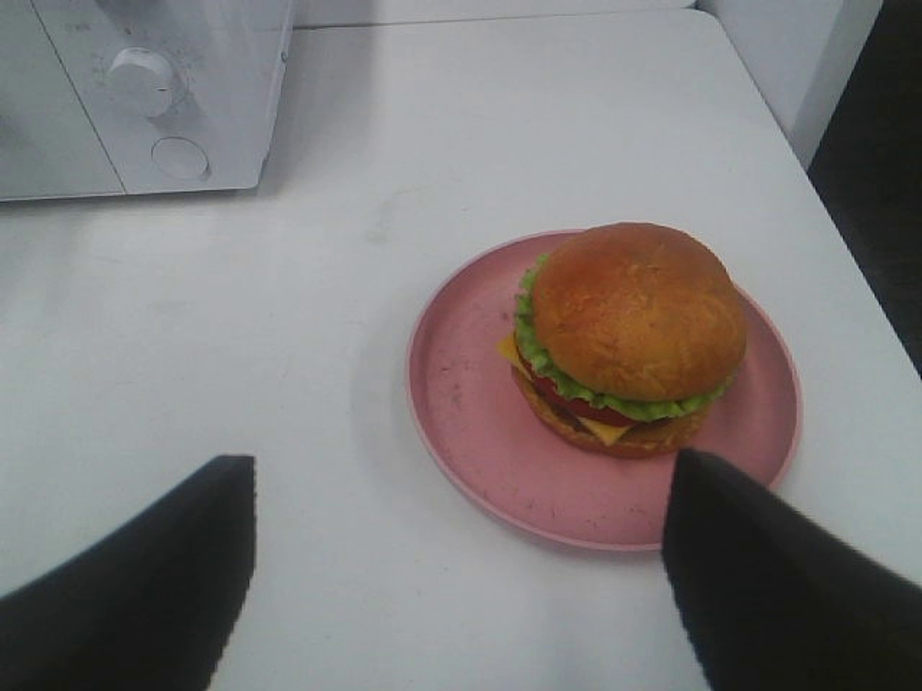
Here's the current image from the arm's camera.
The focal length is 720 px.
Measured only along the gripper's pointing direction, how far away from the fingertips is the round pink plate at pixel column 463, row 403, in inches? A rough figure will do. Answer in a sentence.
Along the tool axis, the round pink plate at pixel column 463, row 403 sits beyond the tool tip by 10 inches.
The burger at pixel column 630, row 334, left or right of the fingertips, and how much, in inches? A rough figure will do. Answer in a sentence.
To line the gripper up with the burger at pixel column 630, row 334, it needs to move 3 inches to the right.
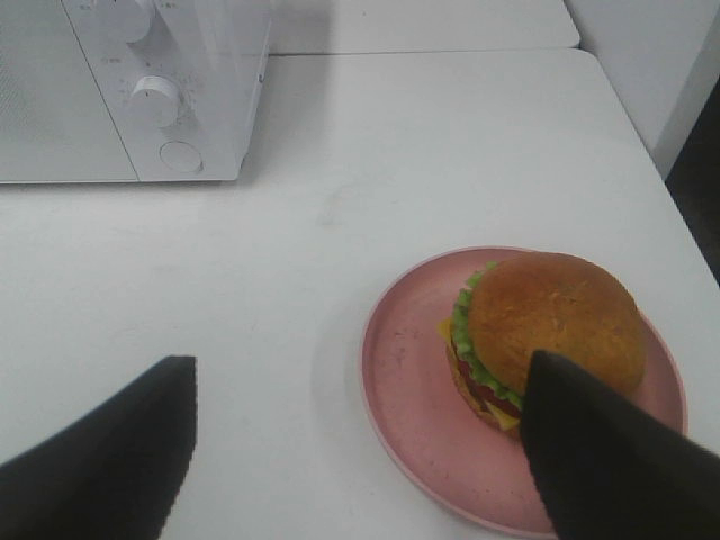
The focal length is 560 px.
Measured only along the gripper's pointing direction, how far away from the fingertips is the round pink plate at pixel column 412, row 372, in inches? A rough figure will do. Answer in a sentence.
Along the tool axis, the round pink plate at pixel column 412, row 372 sits beyond the tool tip by 10 inches.
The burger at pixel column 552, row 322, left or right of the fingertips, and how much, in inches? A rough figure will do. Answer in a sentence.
To line the gripper up with the burger at pixel column 552, row 322, it needs to move 4 inches to the right.
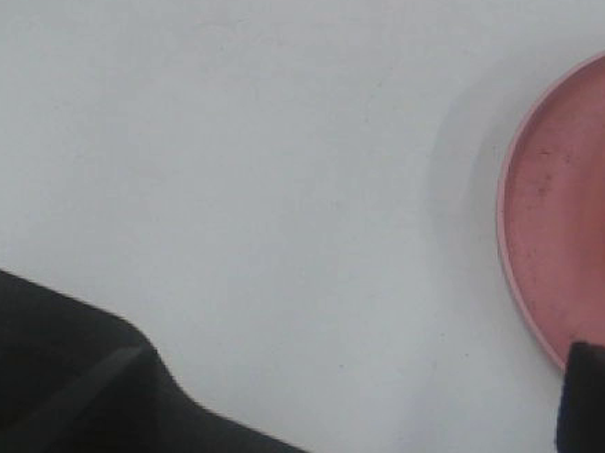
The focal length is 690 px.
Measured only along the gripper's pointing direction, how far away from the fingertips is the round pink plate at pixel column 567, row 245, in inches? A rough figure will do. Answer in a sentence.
Along the tool axis, the round pink plate at pixel column 567, row 245 sits beyond the tool tip by 9 inches.
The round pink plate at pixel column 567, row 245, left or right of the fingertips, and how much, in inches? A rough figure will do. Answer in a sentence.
To line the gripper up with the round pink plate at pixel column 567, row 245, it needs to move 4 inches to the right.
